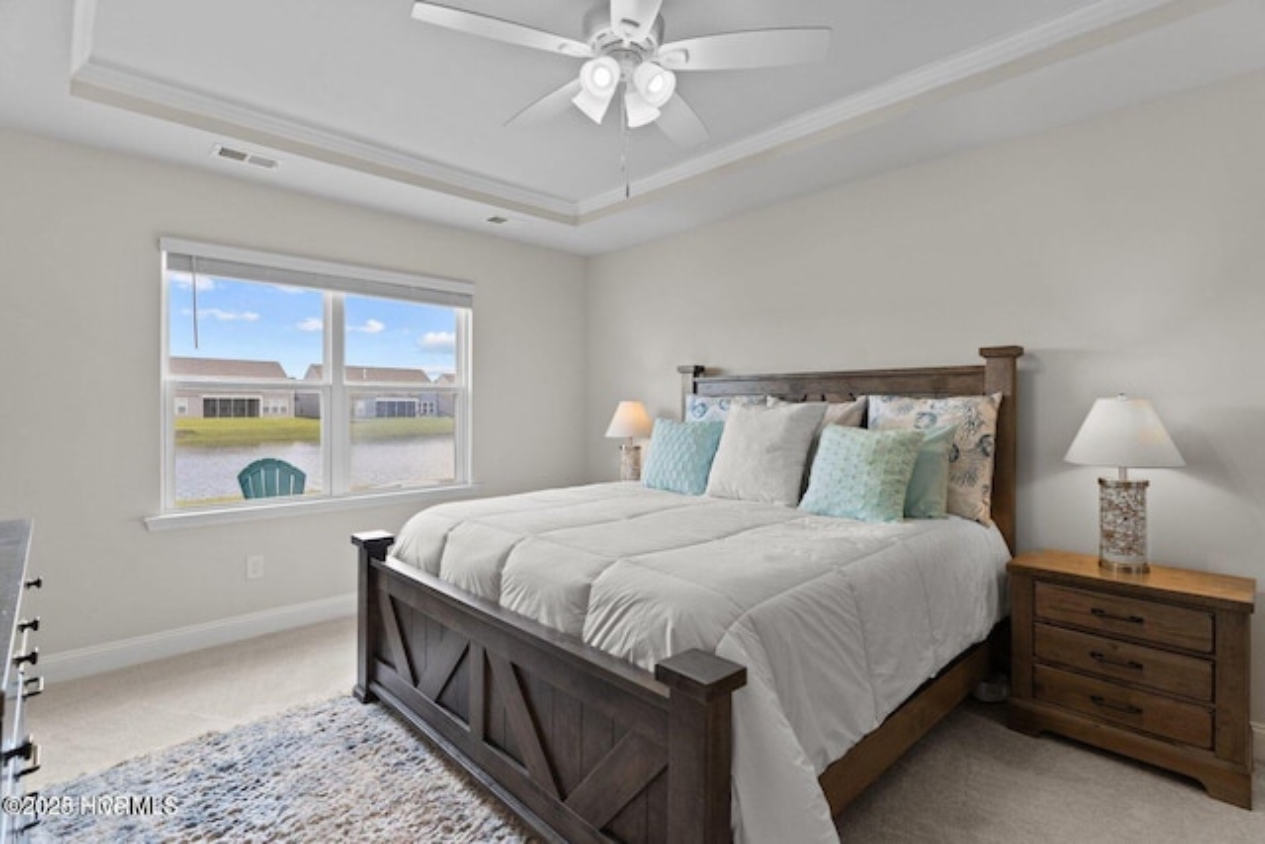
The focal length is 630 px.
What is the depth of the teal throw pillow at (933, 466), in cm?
263.7
